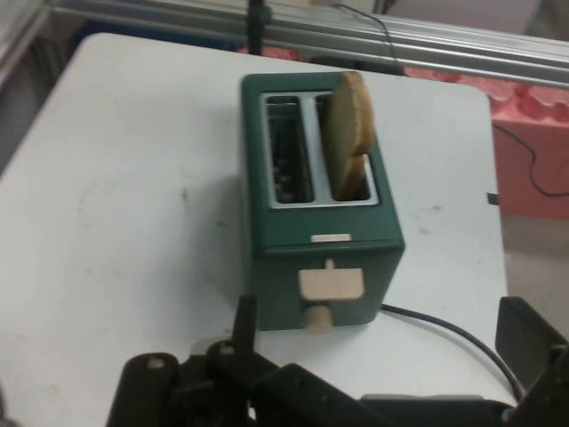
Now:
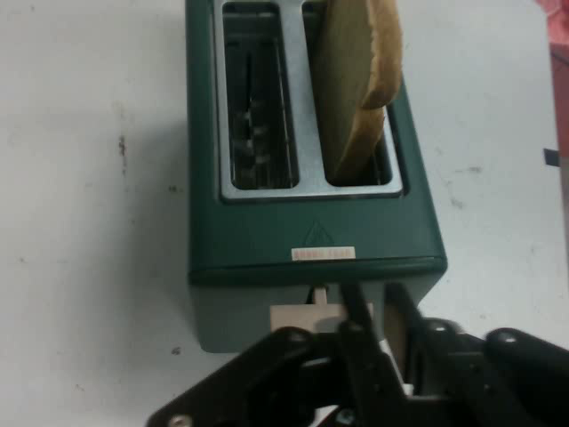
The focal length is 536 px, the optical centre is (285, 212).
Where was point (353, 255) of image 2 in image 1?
[349, 239]
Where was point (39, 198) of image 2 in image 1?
[128, 231]
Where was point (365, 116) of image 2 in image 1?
[354, 160]
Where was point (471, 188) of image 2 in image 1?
[434, 220]
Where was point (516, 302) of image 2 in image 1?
[468, 297]
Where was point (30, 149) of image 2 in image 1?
[120, 198]
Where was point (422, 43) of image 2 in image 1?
[395, 121]
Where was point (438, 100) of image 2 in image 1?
[408, 160]
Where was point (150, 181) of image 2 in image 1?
[204, 218]
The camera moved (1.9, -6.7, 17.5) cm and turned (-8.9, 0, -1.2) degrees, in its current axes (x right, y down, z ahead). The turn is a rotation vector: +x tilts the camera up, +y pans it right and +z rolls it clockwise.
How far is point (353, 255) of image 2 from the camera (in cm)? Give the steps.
In image 1: (349, 239)
Lens distortion: small
Without the rotation = (349, 239) rotated by (8.9, 0, 1.2) degrees = (350, 157)
Parallax in y = 157 - 255 = -98 px
Pixels from centre = 157 - 212 = -55 px
Depth = (focal length × move down - pixels from centre × move ahead) / parallax = (536 × (-6.7) - (-55) × 17.5) / (-98) = (-3591.2 - (-962.5)) / (-98) = -2628.7 / (-98) = 26.8 cm
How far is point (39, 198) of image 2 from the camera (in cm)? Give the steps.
In image 1: (128, 231)
Lens distortion: small
Without the rotation = (128, 231) rotated by (8.9, 0, 1.2) degrees = (127, 144)
Parallax in x = 127 - 39 = 88 px
Pixels from centre = 127 - 285 = -158 px
Depth = (focal length × move right - pixels from centre × move ahead) / parallax = (536 × 1.9 - (-158) × 17.5) / 88 = (1018.4 - (-2765)) / 88 = 3783.4 / 88 = 43.0 cm
